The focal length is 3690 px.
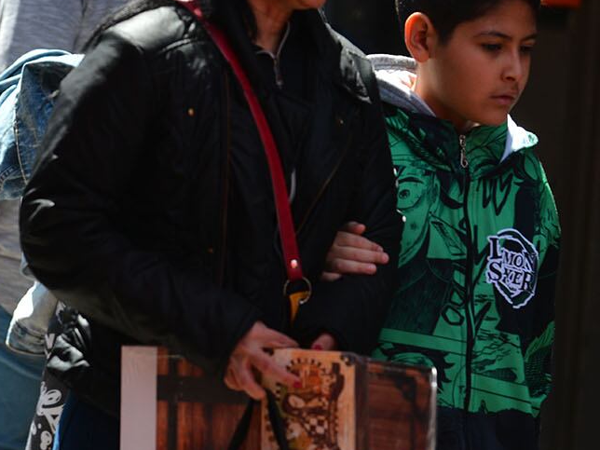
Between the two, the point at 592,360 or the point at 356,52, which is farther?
the point at 592,360

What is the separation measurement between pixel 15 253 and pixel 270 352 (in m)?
2.44

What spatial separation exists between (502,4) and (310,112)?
966 mm

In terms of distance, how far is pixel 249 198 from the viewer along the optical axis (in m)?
5.50

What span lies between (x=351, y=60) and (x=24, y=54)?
1.36 meters

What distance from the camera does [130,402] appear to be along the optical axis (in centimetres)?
542

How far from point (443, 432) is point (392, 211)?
55 centimetres

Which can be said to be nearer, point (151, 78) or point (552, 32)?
point (151, 78)

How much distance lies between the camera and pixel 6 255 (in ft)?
25.3

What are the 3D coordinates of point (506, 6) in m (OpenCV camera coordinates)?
(0.37, -0.39, 6.60)

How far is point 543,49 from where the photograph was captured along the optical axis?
39.1 feet

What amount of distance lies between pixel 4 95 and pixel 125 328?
4.03 ft

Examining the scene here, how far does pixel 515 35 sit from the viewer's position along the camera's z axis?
661 cm

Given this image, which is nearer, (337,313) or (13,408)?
(337,313)

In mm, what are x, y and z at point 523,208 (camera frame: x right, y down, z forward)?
(400, -30, 6599)

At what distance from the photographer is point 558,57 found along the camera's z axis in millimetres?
11943

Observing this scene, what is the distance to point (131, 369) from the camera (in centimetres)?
544

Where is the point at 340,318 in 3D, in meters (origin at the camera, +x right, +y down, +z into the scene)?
(0.06, 0.14, 5.68)

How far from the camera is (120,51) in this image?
5430mm

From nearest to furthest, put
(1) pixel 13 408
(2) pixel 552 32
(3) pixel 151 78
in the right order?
(3) pixel 151 78 < (1) pixel 13 408 < (2) pixel 552 32

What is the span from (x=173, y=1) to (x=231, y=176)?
0.32 m

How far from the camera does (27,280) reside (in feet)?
25.6

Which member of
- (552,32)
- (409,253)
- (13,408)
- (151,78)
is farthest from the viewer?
(552,32)
